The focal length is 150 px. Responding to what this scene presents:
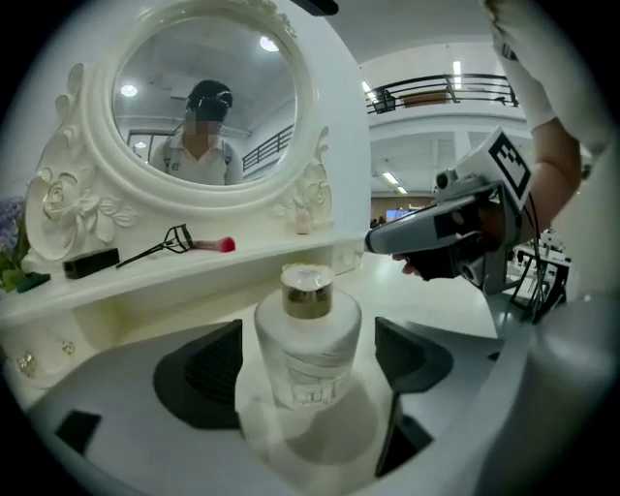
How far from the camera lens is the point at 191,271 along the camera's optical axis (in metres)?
0.11

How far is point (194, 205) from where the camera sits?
181 mm

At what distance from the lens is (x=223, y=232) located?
0.756ft

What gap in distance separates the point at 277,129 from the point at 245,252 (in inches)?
13.79

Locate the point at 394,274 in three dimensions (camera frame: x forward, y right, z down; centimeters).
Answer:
(32.9, 20.5, 6.7)

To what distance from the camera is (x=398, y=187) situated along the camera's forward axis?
12.124 ft

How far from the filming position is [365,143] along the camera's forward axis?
702 mm

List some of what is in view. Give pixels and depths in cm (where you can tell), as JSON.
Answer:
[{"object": "oval ornate mirror", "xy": [208, 97]}, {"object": "eyelash curler", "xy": [163, 246]}, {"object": "pink-tipped brush", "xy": [218, 245], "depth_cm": 15.5}, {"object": "gold cap", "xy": [307, 301]}]

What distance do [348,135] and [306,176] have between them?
393 mm

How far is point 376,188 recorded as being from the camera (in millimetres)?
3829

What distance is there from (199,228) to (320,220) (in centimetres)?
30.0

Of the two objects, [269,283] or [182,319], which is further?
[269,283]

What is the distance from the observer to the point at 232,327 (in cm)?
8.6

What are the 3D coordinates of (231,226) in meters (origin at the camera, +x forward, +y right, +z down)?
(0.239, -0.142, -0.038)

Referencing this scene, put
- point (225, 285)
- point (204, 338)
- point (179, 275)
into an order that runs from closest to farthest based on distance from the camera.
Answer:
point (204, 338), point (179, 275), point (225, 285)

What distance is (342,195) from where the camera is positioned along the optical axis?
52.9cm

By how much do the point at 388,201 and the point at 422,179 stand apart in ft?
3.95
